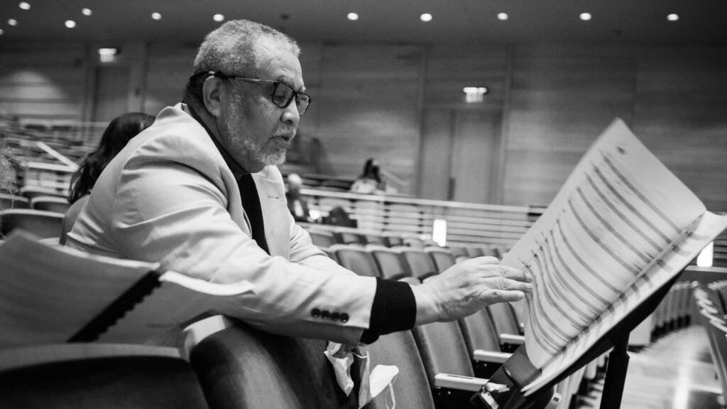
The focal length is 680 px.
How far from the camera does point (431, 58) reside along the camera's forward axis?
39.7 feet

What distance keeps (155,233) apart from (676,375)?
442 centimetres

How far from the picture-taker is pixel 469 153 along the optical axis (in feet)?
40.1

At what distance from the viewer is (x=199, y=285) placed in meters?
0.65

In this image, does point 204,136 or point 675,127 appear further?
point 675,127

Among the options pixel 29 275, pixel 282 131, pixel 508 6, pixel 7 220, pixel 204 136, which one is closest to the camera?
pixel 29 275

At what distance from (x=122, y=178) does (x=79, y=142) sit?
40.0ft

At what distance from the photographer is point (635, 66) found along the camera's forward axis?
437 inches

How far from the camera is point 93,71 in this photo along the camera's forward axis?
46.9 feet

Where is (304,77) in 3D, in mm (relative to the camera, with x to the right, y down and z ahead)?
(-1097, -2381, 12758)

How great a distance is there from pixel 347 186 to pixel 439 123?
87.5 inches

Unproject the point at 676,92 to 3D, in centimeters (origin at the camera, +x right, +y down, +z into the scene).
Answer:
(503, -180, 1092)

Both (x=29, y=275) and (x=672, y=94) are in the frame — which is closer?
(x=29, y=275)

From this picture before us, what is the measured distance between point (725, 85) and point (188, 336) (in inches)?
461

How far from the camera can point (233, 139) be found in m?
1.35

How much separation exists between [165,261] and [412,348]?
0.66 metres

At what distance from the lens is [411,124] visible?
40.1 feet

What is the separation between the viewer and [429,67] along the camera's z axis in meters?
12.1

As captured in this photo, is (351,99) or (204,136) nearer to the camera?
(204,136)

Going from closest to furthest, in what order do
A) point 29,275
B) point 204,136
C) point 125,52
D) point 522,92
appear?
point 29,275 < point 204,136 < point 522,92 < point 125,52

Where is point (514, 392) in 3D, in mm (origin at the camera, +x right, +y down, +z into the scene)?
(220, 273, 993)

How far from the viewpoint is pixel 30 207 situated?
3293 millimetres

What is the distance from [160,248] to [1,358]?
433 mm
